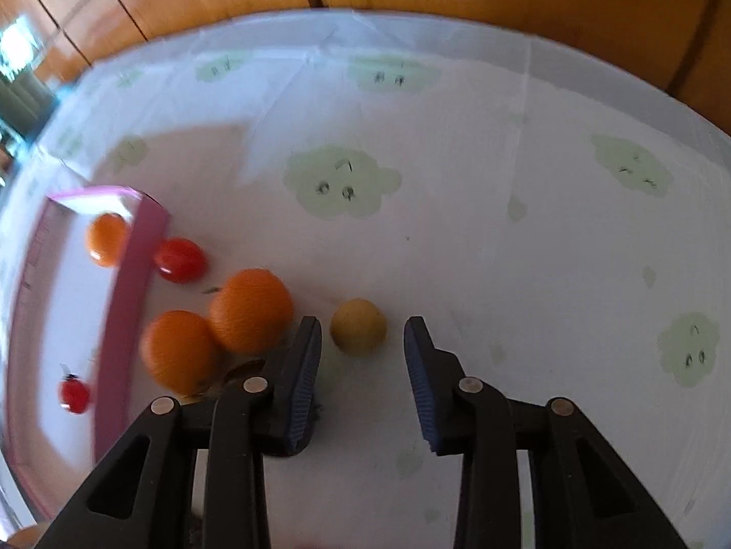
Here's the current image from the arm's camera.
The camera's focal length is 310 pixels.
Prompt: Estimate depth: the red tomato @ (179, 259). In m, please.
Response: about 0.146 m

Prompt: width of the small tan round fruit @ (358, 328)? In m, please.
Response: about 0.023 m

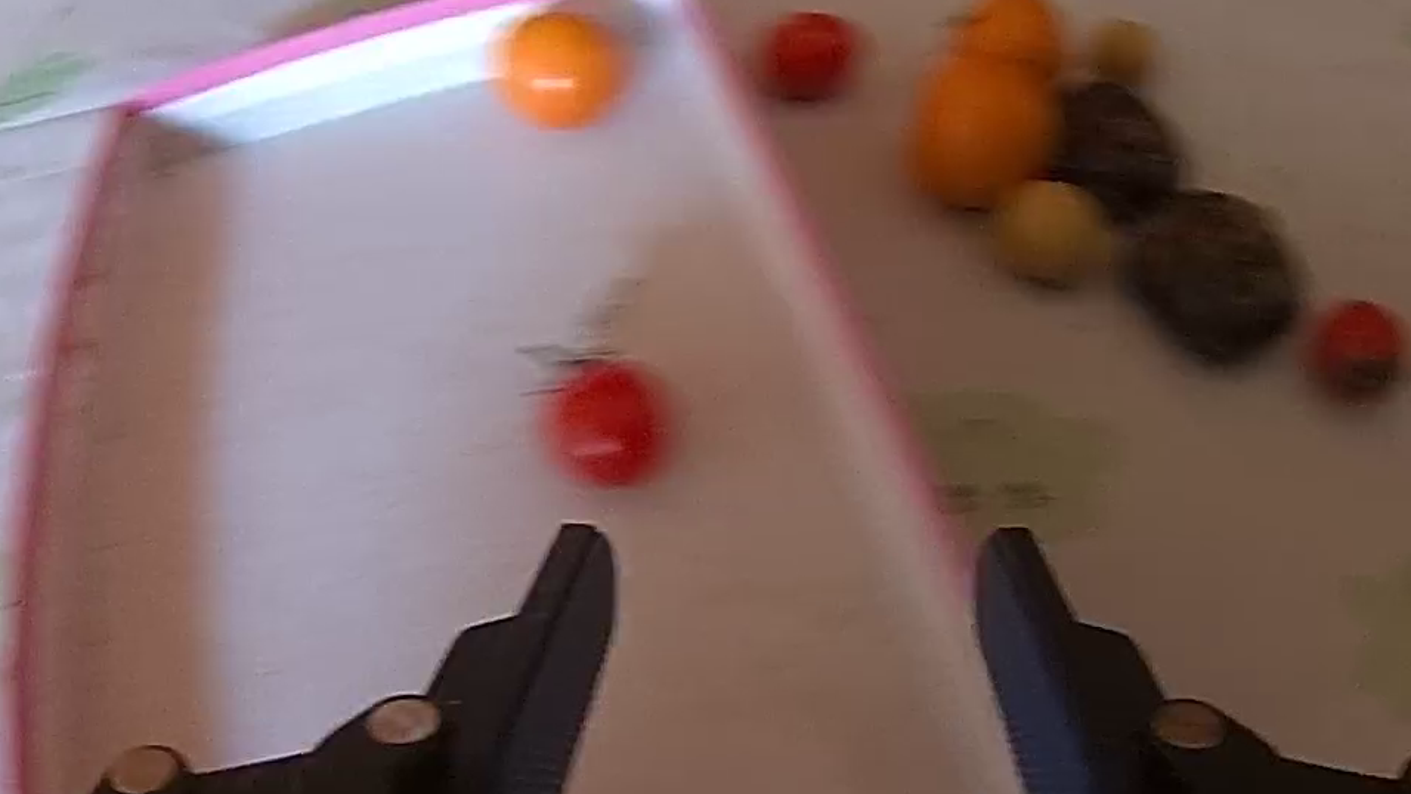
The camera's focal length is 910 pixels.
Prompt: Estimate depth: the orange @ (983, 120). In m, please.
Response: about 0.223 m

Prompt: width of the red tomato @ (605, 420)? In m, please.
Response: about 0.024 m

